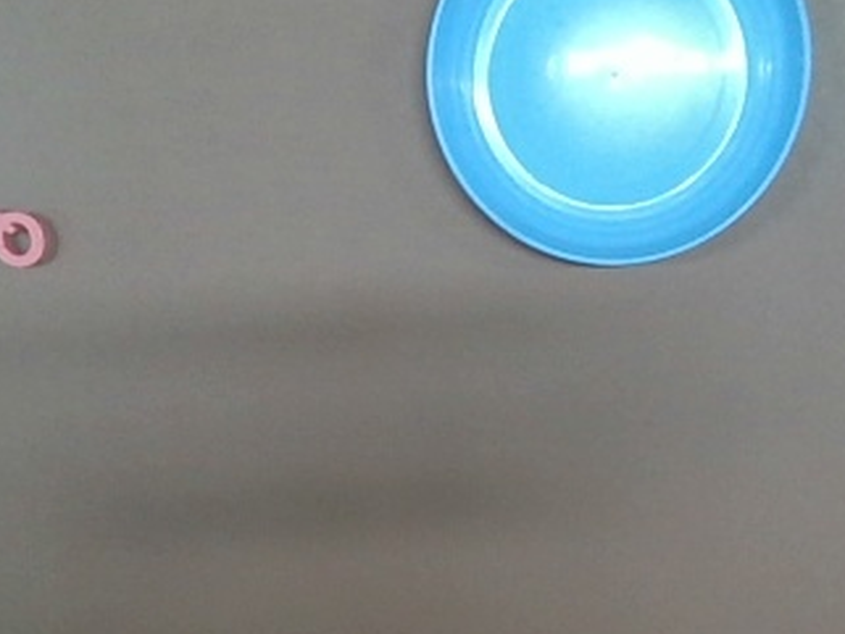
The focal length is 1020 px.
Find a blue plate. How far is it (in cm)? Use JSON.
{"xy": [622, 35], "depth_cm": 53.9}
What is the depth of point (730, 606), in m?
0.624
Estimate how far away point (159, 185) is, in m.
0.581
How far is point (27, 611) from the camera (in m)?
0.660
